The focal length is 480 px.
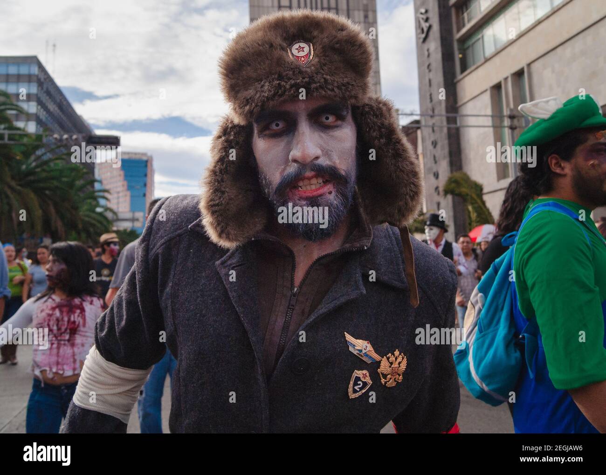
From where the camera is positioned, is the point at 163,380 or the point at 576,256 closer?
the point at 576,256

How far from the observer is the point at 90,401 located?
5.53ft

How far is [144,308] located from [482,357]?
4.73 feet

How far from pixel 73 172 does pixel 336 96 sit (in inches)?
1320

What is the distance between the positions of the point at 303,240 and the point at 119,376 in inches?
32.4

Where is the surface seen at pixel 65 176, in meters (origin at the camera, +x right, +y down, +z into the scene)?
(-14.62, -3.78, 29.52)

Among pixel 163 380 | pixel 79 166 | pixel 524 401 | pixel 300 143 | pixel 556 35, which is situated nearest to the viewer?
pixel 300 143

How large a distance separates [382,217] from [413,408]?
0.71m

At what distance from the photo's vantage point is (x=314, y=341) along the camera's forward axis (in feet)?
4.98

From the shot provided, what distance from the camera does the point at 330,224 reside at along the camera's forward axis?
1.60m

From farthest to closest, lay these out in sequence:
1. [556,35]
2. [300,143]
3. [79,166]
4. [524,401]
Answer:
[79,166], [556,35], [524,401], [300,143]

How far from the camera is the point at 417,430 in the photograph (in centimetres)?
176

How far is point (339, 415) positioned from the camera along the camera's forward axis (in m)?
1.53

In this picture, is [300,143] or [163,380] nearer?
[300,143]

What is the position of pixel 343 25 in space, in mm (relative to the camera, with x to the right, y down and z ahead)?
(146, -755, 1710)

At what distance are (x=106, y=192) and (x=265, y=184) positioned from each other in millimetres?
37136

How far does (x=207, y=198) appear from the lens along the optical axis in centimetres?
171

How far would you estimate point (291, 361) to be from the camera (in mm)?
1503

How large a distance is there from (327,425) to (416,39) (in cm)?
3582

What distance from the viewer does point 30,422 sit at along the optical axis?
3.57 m

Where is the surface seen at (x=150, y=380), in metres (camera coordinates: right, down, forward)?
(-1.31, 1.23, 4.11)

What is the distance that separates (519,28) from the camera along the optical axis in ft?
74.7

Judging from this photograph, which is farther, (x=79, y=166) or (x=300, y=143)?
(x=79, y=166)
